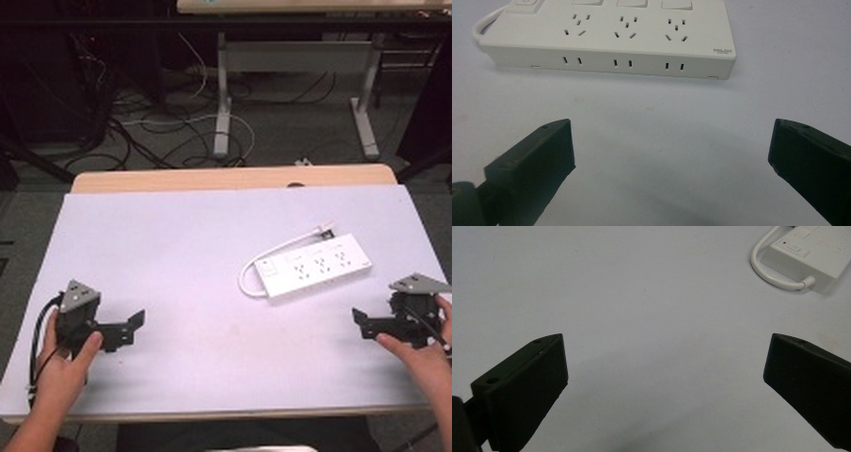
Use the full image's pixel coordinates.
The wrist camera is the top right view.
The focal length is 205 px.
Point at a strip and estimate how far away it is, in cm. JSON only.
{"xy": [607, 38], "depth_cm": 17.3}
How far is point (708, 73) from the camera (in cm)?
17.7
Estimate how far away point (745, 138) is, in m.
0.151
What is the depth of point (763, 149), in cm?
14.6
